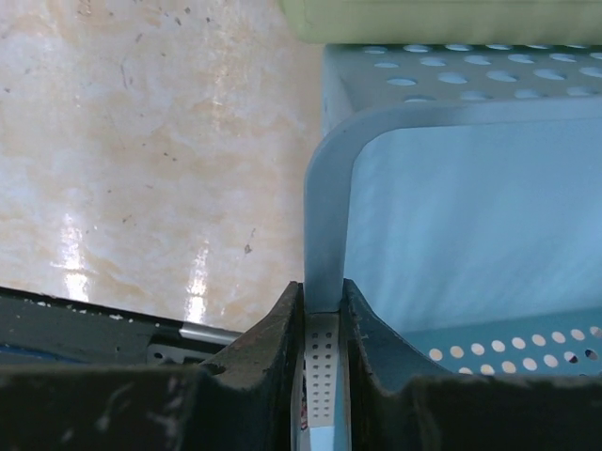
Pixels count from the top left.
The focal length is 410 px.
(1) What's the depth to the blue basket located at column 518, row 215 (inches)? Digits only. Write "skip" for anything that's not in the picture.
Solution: 9.0
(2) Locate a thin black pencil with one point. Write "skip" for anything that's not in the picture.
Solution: skip
